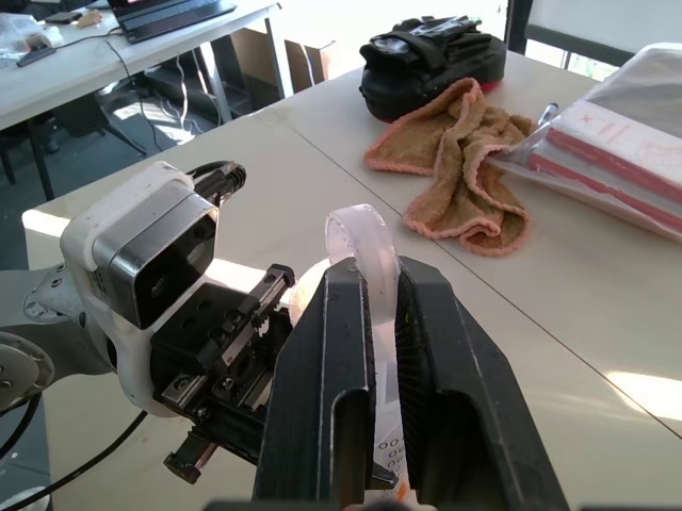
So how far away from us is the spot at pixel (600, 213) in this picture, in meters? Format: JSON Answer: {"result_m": 0.423}
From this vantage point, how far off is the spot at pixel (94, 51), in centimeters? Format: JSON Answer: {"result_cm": 116.3}
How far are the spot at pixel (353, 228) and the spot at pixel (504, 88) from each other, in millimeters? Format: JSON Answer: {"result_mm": 626}
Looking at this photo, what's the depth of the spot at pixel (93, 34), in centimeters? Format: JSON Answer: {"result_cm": 127.6}
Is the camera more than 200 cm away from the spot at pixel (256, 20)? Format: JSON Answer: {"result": false}
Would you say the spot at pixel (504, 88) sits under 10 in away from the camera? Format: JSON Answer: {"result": false}
